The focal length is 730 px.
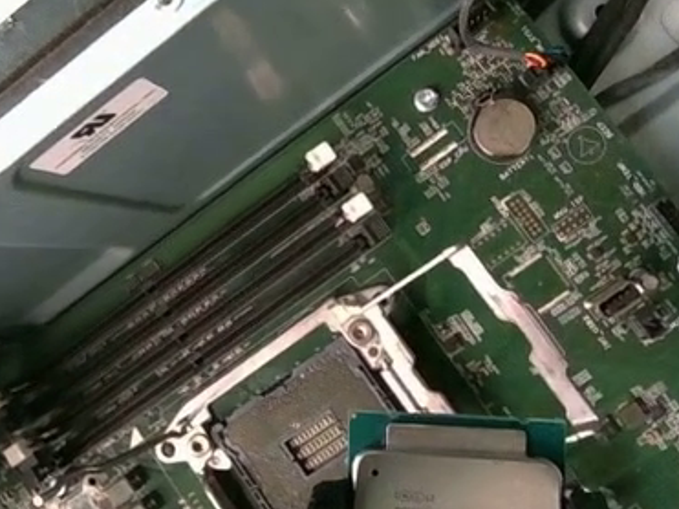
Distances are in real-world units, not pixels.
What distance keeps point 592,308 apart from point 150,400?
0.154 metres

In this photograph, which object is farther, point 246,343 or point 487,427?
point 246,343

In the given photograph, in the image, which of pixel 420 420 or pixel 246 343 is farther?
pixel 246 343

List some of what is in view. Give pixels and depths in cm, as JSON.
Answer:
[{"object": "cpu cover", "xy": [540, 345], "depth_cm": 24.2}]

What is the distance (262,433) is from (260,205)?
0.257ft

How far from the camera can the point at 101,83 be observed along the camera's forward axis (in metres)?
0.106

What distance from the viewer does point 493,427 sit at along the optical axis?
15.8 centimetres

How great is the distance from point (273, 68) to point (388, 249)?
0.087m

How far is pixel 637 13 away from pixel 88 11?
20.4 centimetres

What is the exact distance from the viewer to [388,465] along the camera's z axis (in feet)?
0.498

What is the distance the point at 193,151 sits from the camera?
19.8 cm

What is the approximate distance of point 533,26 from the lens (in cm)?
24.3

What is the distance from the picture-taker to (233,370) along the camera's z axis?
25.3cm

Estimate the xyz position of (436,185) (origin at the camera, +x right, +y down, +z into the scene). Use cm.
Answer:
(3.2, -2.3, 24.6)

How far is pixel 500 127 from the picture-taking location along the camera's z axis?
239 mm

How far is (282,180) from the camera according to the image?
0.249 metres

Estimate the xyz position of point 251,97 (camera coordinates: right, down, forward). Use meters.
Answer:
(-0.024, -0.042, 0.191)

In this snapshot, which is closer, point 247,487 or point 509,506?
point 509,506
